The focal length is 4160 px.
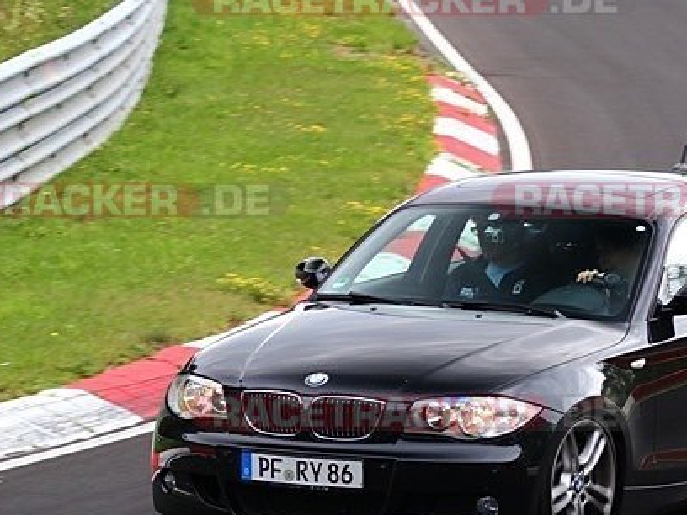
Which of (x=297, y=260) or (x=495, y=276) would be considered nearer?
(x=495, y=276)

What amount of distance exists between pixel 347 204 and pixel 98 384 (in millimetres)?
9990

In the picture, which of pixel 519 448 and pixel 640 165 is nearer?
pixel 519 448

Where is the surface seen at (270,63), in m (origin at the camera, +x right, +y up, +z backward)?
(-0.78, 2.08, -44.39)

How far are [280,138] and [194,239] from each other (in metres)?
7.53

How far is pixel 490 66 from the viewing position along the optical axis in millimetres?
45943

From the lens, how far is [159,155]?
35.2 metres

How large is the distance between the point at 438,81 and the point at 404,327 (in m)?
27.2

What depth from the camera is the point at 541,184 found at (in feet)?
59.7

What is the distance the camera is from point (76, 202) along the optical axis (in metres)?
31.4

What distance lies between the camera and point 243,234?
30.2m

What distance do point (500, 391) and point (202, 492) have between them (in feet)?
4.13

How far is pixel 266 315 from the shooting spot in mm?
26246

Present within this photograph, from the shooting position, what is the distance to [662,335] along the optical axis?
16.7 metres

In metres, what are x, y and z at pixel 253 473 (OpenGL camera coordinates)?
(-0.33, -0.79, -15.15)

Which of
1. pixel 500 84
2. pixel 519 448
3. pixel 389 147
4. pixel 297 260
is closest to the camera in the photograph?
pixel 519 448

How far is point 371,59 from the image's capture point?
45.3 meters

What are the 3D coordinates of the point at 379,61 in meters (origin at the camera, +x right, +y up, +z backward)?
(0.39, 2.13, -45.15)

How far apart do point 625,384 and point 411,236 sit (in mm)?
2142

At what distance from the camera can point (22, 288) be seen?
26.4 meters

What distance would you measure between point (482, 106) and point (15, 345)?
18053 mm

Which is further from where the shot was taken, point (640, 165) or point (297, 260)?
point (640, 165)

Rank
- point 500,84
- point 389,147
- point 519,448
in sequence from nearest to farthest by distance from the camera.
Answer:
point 519,448 < point 389,147 < point 500,84
